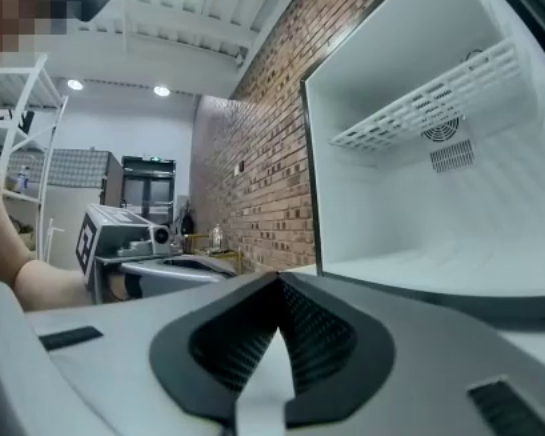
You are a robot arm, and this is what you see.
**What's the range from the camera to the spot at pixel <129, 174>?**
4.3 meters.

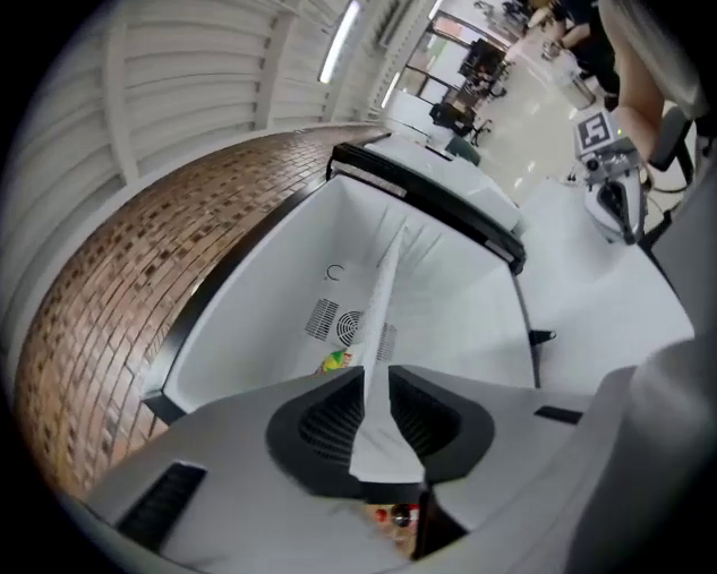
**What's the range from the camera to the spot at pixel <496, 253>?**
0.3 meters.

